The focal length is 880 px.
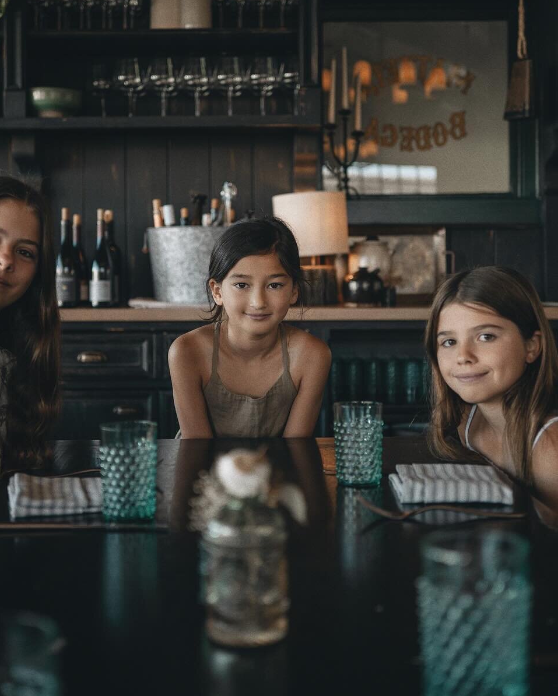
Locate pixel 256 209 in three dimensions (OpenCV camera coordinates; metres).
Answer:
(-0.10, -0.61, 3.82)

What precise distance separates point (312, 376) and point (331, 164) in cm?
192

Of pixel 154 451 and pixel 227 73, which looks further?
pixel 227 73

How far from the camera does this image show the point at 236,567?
728 millimetres

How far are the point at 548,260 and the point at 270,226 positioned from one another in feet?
6.72

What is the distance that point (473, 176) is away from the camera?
3844 millimetres

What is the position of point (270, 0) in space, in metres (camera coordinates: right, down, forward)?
(-0.03, -1.39, 3.45)

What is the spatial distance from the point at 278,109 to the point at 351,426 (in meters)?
2.73

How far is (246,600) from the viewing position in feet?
2.46

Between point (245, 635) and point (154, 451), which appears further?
point (154, 451)

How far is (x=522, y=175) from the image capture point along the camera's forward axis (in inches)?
151

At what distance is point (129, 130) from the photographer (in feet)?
12.1

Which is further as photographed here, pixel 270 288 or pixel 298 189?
pixel 298 189

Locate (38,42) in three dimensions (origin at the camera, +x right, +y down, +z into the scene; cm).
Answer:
(-98, -125, 348)

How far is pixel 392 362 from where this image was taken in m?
3.32

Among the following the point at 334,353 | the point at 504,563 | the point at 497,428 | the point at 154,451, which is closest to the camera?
the point at 504,563

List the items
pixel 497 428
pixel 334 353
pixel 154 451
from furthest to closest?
pixel 334 353, pixel 497 428, pixel 154 451

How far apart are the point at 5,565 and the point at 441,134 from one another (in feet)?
10.7

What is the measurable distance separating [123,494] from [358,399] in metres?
2.28

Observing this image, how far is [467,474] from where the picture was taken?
4.31ft

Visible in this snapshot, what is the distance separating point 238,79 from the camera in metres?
3.41

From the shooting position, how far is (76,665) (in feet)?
2.36

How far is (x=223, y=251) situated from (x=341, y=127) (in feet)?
6.25
